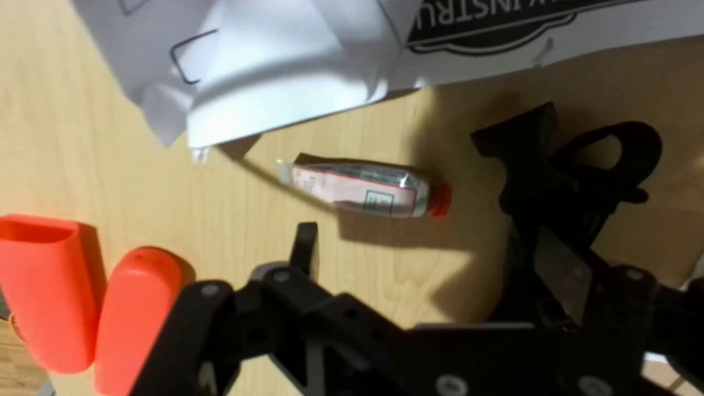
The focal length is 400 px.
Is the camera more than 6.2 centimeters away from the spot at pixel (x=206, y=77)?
Yes

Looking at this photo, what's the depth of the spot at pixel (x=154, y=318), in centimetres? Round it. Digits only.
22

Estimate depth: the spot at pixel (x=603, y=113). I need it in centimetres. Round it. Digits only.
18

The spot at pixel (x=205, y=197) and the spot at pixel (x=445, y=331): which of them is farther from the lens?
spot at pixel (x=205, y=197)

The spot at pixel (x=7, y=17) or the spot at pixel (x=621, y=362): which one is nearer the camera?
spot at pixel (x=621, y=362)

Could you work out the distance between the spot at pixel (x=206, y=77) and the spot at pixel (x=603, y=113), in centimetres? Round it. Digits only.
17

